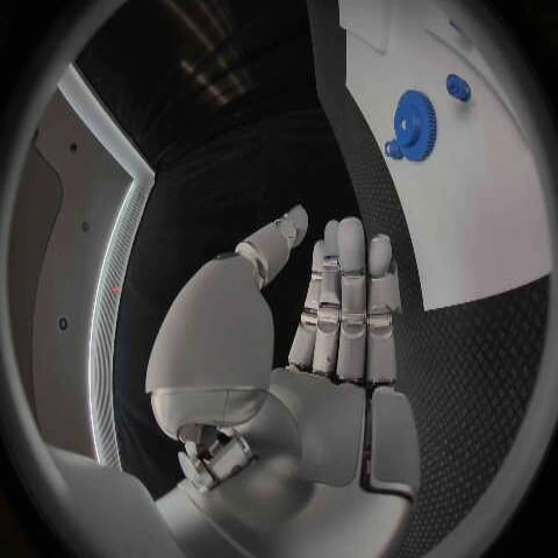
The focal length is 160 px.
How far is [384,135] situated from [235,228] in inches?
40.50

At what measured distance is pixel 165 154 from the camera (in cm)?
109.8

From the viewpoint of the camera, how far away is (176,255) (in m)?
1.09

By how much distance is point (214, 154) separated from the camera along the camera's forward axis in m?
1.19

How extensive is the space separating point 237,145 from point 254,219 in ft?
2.14

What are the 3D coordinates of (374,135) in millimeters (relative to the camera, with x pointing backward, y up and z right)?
(-206, 207, 167)

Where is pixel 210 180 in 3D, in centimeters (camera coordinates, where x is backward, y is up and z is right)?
(-116.3, 67.9, -59.6)

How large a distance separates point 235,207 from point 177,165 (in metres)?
0.88

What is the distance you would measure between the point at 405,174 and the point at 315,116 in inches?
59.06

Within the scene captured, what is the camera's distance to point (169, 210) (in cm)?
116.6

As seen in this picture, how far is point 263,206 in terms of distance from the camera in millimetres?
1077

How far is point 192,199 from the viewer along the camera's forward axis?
45.52 inches

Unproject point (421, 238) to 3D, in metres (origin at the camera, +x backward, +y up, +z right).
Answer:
(-0.142, 0.040, 0.168)

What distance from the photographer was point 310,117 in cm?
114.8

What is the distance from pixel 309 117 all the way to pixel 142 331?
7.091 feet

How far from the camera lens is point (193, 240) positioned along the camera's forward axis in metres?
1.10

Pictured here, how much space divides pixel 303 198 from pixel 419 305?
3.352 ft

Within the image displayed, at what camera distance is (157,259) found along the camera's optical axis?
110.8 centimetres
